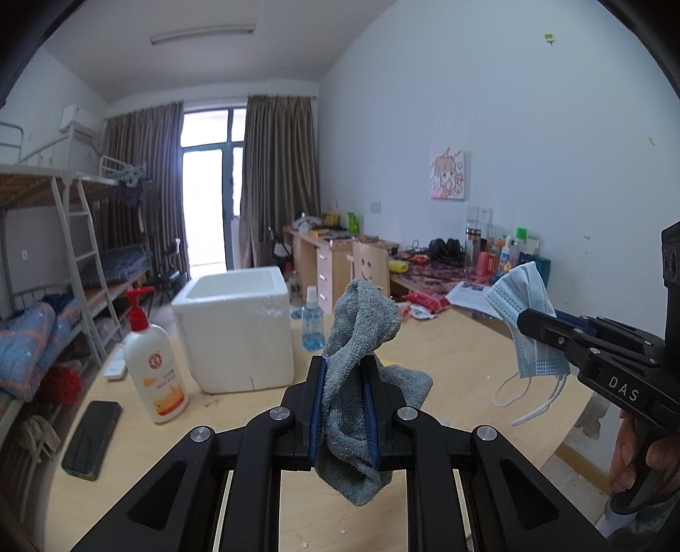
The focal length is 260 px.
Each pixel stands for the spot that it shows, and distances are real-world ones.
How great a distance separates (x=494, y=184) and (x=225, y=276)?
1.281 metres

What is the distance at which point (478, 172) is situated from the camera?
1.148 metres

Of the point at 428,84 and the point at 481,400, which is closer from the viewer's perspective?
the point at 481,400

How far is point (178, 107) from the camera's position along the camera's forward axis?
2.358m

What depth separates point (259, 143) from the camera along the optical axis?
9.909 ft

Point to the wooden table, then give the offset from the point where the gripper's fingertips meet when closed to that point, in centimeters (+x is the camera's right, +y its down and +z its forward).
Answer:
(459, 356), offset (23.8, 8.9, 35.1)

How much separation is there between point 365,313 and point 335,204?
3.154 meters

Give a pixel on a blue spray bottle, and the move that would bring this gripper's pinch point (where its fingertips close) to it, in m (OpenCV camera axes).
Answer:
(312, 327), offset (-0.056, 0.026, 0.374)

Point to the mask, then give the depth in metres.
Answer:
(525, 290), 0.152 metres

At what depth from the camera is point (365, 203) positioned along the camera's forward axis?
2.364m

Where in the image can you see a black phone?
(91, 437)

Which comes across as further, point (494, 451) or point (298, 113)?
point (298, 113)

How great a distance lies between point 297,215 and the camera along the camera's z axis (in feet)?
11.551

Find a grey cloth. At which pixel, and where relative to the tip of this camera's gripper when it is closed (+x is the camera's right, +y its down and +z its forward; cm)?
[361,331], offset (0.8, -2.1, -3.1)

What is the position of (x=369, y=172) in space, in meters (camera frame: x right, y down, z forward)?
(0.258, -1.128, 2.201)

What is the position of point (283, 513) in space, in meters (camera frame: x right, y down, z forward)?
(-0.059, 0.221, 0.192)

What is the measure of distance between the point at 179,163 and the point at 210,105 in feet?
3.181

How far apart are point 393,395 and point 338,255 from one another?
5.687 feet

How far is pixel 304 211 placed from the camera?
11.592 ft

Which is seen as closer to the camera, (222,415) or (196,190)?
(222,415)

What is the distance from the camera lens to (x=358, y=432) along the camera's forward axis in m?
0.096

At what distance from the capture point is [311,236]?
2406mm

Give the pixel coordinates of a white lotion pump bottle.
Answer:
(153, 369)
